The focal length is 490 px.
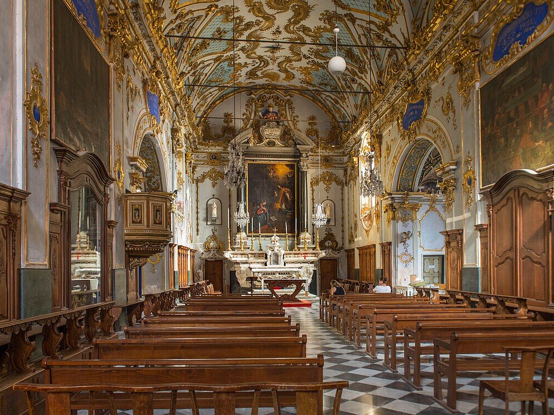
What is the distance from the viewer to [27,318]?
5226 mm

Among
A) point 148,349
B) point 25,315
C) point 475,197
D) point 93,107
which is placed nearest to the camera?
point 148,349

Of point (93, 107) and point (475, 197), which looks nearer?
point (93, 107)

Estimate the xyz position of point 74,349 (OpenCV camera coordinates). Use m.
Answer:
(-2.62, 1.84, 6.28)

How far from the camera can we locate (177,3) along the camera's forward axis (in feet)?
48.6

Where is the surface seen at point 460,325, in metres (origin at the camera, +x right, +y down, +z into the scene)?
(2.32, 1.50, 6.13)

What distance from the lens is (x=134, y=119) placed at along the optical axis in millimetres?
12795

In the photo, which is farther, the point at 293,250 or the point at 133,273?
the point at 293,250

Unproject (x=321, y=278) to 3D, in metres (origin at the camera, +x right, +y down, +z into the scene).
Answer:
(2.37, 3.77, 25.92)

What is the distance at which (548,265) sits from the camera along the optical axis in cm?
891

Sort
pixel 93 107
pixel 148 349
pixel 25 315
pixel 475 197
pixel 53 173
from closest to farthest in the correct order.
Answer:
pixel 148 349 < pixel 25 315 < pixel 53 173 < pixel 93 107 < pixel 475 197

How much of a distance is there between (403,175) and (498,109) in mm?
7349

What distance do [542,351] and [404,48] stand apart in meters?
12.6

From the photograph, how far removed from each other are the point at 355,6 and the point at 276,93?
1029cm

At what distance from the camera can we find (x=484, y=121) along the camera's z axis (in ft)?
37.2

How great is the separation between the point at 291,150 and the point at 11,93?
20.2 meters

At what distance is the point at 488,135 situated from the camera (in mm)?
11129

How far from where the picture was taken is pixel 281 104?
1030 inches

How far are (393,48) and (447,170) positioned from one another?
4740 millimetres

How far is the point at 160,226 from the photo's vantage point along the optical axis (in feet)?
38.1

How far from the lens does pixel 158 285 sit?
16.0m

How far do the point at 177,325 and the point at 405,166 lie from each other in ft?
42.1

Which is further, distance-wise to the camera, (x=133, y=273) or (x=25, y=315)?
(x=133, y=273)
